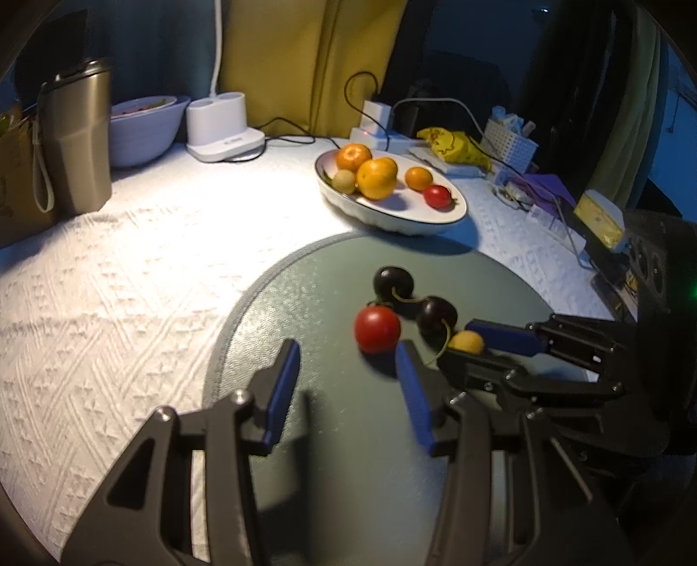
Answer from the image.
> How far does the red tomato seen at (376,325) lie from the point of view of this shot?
5.5 inches or so.
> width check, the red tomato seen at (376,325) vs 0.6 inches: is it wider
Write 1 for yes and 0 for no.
1
